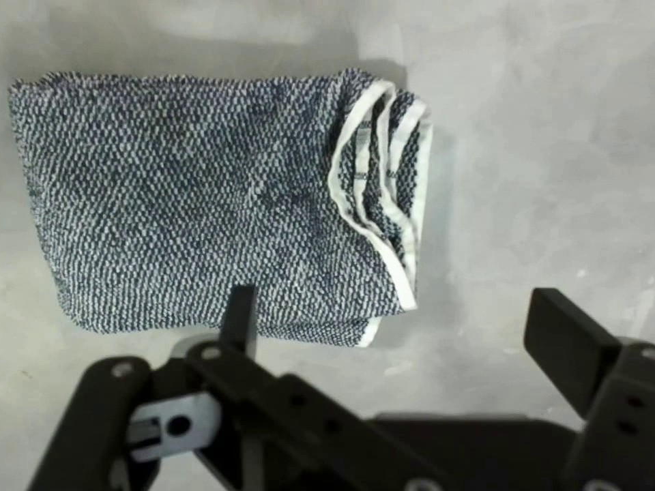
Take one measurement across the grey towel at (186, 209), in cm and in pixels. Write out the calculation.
Real size ≈ 20.6 cm
Endpoints: (32, 211), (423, 206)
Size in the image = √((423 - 32)² + (211 - 206)²) = 391 px
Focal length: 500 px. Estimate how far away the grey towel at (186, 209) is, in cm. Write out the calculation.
Depth = focal length · real size / size in the image = 500 · 20.6 / 391 = 26.3 cm
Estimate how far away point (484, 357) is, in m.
0.395
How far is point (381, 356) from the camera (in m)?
0.389
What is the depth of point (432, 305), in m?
0.365
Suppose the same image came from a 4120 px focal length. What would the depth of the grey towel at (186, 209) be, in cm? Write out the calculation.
Depth = focal length · real size / size in the image = 4120 · 20.6 / 391 = 217.1 cm
